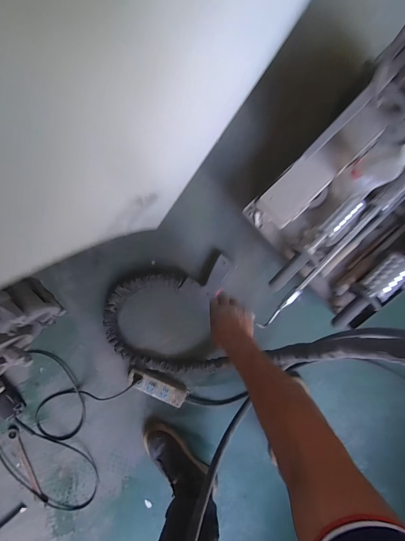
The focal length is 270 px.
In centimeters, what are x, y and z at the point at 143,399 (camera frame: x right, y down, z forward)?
(-17.9, 39.0, 82.1)

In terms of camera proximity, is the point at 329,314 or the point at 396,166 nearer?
the point at 396,166

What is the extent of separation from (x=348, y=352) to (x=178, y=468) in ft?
1.96

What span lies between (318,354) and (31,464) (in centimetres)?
89.9

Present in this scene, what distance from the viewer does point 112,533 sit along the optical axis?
848mm

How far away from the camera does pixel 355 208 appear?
0.64 meters

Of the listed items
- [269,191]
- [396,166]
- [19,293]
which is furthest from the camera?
[269,191]

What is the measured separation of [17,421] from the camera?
802 millimetres

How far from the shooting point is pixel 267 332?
795 millimetres

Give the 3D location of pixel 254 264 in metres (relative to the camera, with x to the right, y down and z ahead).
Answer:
(0.152, -0.019, 0.795)

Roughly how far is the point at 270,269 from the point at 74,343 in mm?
616

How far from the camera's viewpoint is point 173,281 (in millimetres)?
760

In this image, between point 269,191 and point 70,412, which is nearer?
point 269,191

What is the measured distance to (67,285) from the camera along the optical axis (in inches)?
31.38

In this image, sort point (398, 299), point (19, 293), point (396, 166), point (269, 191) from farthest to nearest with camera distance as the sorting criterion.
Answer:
point (398, 299)
point (269, 191)
point (396, 166)
point (19, 293)

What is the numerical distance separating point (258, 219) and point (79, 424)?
2.573 ft

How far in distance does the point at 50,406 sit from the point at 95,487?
0.29 m

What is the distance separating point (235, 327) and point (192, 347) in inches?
11.33

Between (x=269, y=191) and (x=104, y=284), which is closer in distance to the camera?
(x=269, y=191)

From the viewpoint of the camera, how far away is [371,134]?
59.3 cm

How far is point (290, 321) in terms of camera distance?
765 mm

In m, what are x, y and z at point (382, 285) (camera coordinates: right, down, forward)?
(0.418, 0.036, 0.631)

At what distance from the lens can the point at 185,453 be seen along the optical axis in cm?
78.3
